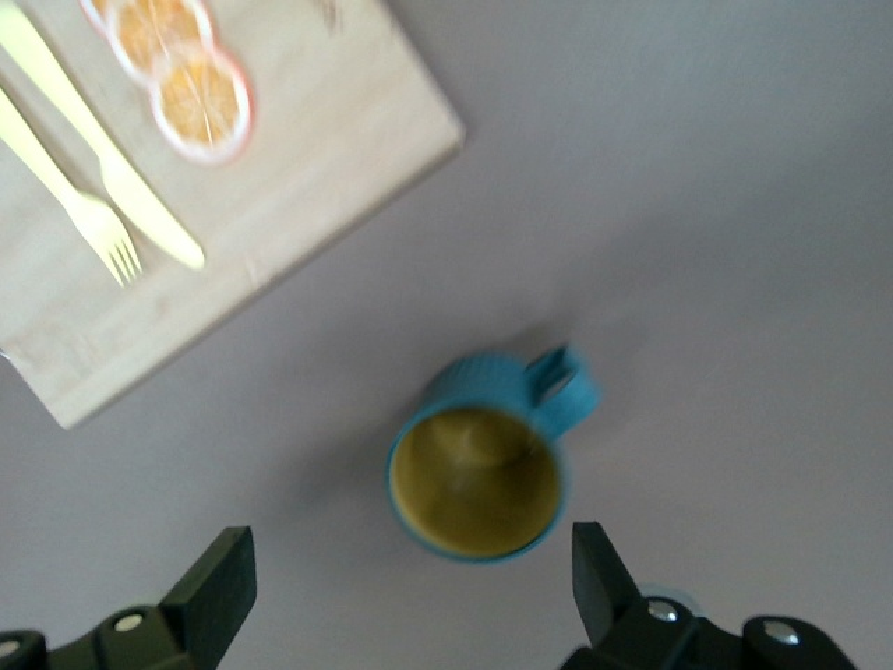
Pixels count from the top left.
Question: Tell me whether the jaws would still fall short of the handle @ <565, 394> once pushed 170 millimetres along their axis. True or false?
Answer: False.

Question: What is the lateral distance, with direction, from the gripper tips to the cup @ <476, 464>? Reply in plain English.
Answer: Compared with the fingertips, the cup @ <476, 464> sits off to the side by 0.028 metres to the right.

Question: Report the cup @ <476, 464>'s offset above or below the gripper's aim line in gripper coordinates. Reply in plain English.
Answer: For the arm to point straight at the cup @ <476, 464>, its up/down shift in the tool frame is 0.037 metres down.

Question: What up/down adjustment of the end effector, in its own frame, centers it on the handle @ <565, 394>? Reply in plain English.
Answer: For the arm to point straight at the handle @ <565, 394>, its up/down shift in the end effector's frame is 0.025 metres up.

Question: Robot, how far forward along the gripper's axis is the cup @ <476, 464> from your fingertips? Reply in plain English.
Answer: Along the gripper's pointing direction, the cup @ <476, 464> lies ahead of the fingertips by 0.163 metres.

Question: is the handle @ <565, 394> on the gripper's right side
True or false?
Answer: True.

